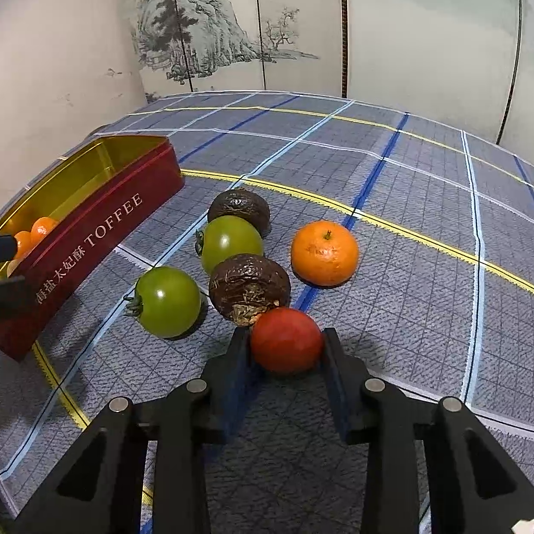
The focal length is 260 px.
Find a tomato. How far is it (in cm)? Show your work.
Location: (227, 236)
Edge pixels: (196, 252), (256, 230)
Apparent span = sqrt((256 - 196)**2 + (252 - 230)**2) = 64 px
Physical span ~ 3.6 cm
Depth = focal length * physical span / apparent span = 260 * 3.6 / 64 = 14.6 cm
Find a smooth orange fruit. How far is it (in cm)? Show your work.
Location: (325, 252)
Edge pixels: (291, 248), (358, 258)
Apparent span = sqrt((358 - 291)**2 + (258 - 248)**2) = 68 px
Physical span ~ 3.6 cm
Depth = focal length * physical span / apparent span = 260 * 3.6 / 68 = 13.8 cm
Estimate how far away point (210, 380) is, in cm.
8.1
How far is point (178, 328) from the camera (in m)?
0.12
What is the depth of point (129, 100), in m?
1.30
